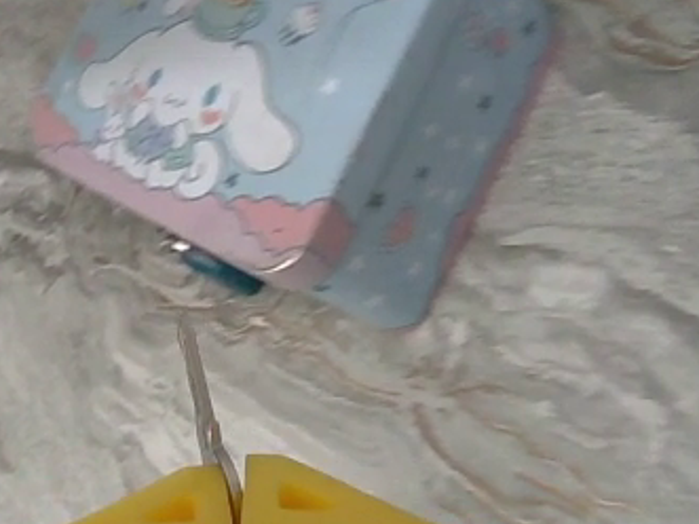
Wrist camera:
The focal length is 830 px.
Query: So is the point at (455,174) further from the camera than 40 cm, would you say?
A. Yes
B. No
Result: B
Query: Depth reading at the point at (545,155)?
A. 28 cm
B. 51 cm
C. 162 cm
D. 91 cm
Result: A
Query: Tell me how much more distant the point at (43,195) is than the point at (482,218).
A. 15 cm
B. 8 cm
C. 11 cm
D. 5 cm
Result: A
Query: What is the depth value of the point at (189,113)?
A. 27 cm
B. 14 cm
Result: A
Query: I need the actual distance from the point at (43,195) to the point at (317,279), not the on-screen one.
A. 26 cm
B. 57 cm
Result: A
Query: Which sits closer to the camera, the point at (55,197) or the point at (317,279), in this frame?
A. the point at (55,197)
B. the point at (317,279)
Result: B
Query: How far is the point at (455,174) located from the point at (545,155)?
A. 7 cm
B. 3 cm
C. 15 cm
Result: B
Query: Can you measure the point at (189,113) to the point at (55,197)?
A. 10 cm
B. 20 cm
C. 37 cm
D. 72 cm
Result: B
